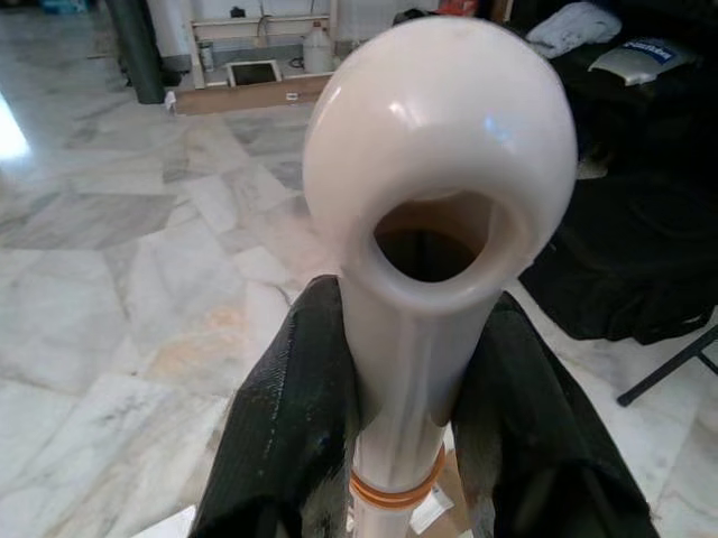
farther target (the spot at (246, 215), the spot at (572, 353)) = the spot at (246, 215)
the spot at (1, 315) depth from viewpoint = 43.1 inches
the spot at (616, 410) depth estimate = 37.4 inches
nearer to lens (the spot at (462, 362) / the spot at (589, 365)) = the spot at (462, 362)
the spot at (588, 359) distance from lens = 41.3 inches
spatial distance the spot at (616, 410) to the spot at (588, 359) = 5.2 inches
